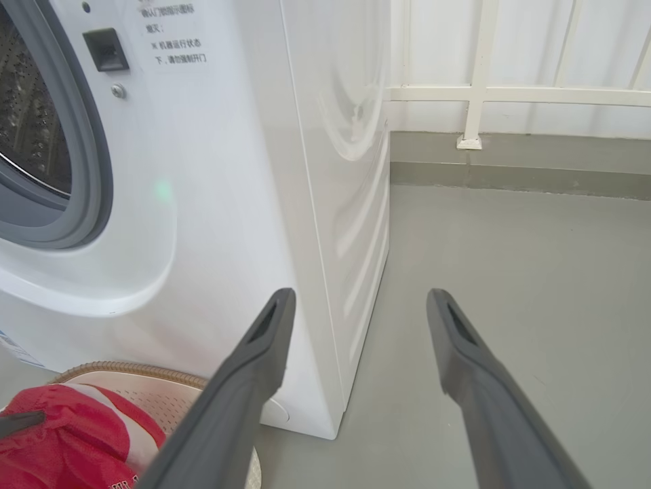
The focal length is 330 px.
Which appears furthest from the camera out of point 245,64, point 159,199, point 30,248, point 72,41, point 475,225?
point 475,225

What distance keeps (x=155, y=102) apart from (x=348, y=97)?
0.670ft

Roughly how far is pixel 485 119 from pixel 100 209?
118.9 centimetres

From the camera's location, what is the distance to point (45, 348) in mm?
514

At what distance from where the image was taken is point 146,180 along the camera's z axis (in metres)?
0.26

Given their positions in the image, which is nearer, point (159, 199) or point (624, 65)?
point (159, 199)

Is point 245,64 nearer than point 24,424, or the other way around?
point 245,64

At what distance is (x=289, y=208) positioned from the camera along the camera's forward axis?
235 mm

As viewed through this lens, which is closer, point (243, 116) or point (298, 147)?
point (243, 116)

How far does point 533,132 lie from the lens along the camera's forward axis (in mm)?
1110

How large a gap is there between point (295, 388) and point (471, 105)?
3.254 ft

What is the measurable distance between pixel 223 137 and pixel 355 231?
0.834 feet

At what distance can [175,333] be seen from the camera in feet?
1.18

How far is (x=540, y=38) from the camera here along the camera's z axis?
3.148 feet

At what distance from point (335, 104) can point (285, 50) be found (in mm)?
109

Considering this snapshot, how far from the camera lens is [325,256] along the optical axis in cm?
31.7

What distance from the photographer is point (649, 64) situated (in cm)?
86.7

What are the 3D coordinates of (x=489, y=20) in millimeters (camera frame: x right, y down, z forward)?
(431, -588, 874)

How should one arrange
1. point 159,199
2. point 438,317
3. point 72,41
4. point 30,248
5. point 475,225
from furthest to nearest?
point 475,225 > point 30,248 > point 159,199 > point 72,41 > point 438,317

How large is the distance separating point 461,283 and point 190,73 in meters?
0.64

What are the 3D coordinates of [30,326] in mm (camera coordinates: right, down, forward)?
(-414, 114, 472)

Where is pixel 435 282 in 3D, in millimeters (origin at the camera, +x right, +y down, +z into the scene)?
(235, 82, 693)

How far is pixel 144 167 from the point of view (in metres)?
0.26
